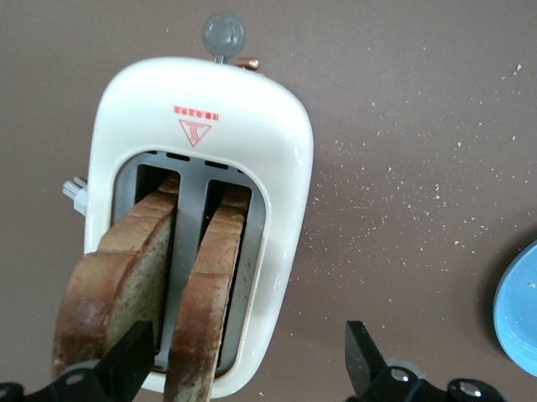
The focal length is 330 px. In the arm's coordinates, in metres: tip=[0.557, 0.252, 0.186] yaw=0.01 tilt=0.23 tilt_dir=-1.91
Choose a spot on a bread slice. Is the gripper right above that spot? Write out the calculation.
Bread slice: at (196, 339)
Spot straight below the gripper: (258, 292)
Error right in the picture ≈ -0.016 m
Error up in the picture ≈ 0.021 m (measured parallel to the ground, though from here the point appears below the landing spot)
Picture right, in the arm's axes = (cos(yaw), sin(yaw)) = (cos(0.01), sin(0.01)) = (1.000, 0.010)
Picture up, in the arm's axes = (-sin(yaw), cos(yaw)) = (-0.010, 1.000)
Move = error right × picture right + error up × picture up = -0.016 × (1.000, 0.010) + 0.021 × (-0.010, 1.000) = (-0.016, 0.021) m
New position = tip + move = (0.557, 0.252) + (-0.016, 0.021) = (0.541, 0.273) m
Distance to move = √((-0.016)² + 0.021²) = 0.026 m
Lined up (within 0.02 m)? 0.026 ≥ 0.02, so no
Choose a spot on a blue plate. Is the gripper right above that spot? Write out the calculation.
Blue plate: at (515, 301)
Spot straight below the gripper: (258, 292)
Error right in the picture ≈ 0.261 m
Error up in the picture ≈ -0.103 m
Picture right, in the arm's axes = (cos(yaw), sin(yaw)) = (cos(0.01), sin(0.01)) = (1.000, 0.010)
Picture up, in the arm's axes = (-sin(yaw), cos(yaw)) = (-0.010, 1.000)
Move = error right × picture right + error up × picture up = 0.261 × (1.000, 0.010) + (-0.103) × (-0.010, 1.000) = (0.262, -0.100) m
New position = tip + move = (0.557, 0.252) + (0.262, -0.100) = (0.819, 0.152) m
Distance to move = √(0.262² + (-0.100)²) = 0.280 m
Lined up (within 0.02 m)? 0.280 ≥ 0.02, so no
